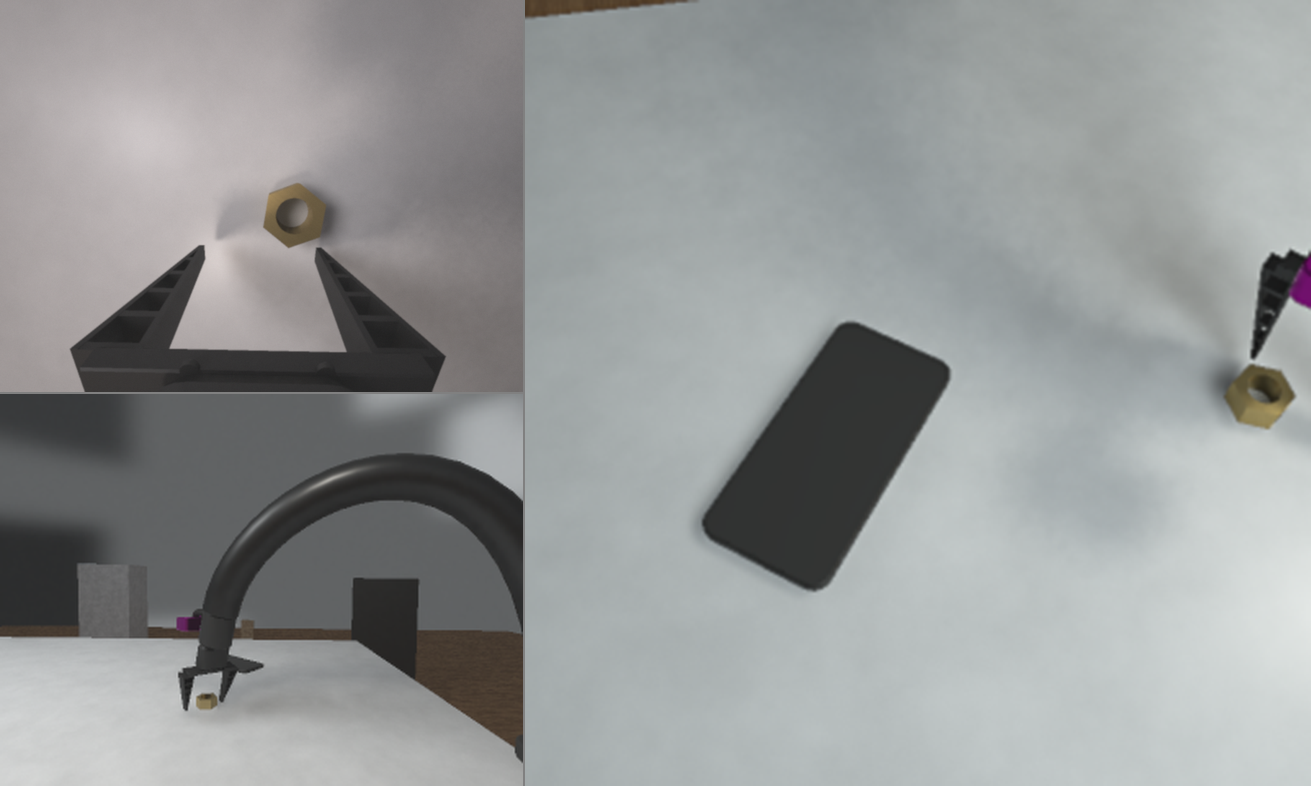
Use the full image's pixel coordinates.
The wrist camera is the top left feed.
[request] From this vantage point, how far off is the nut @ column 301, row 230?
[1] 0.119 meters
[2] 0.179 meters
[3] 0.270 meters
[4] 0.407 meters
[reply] [1] 0.119 meters
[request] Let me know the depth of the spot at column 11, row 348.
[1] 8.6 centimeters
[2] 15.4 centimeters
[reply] [2] 15.4 centimeters
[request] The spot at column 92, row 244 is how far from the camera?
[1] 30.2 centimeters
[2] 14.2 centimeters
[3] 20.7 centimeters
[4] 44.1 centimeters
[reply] [2] 14.2 centimeters
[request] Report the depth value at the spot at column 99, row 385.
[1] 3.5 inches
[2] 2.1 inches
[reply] [2] 2.1 inches
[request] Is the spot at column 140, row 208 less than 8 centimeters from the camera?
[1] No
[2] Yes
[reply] [1] No
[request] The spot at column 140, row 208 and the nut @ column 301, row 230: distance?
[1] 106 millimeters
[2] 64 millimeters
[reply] [1] 106 millimeters
